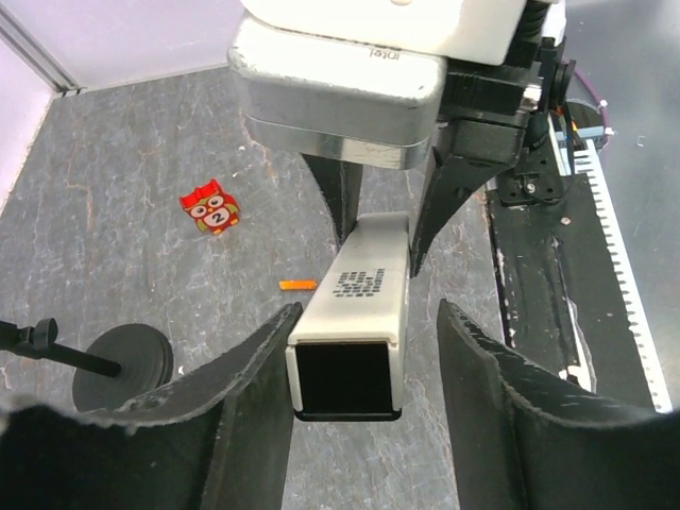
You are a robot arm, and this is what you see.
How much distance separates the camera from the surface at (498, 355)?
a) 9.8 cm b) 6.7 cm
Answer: a
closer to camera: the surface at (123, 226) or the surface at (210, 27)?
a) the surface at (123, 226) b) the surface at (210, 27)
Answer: a
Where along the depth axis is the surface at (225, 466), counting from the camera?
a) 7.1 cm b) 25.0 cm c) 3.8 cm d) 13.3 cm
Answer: a
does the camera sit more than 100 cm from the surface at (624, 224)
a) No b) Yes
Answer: a
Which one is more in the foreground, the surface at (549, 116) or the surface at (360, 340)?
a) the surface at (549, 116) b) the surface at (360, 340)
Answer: b
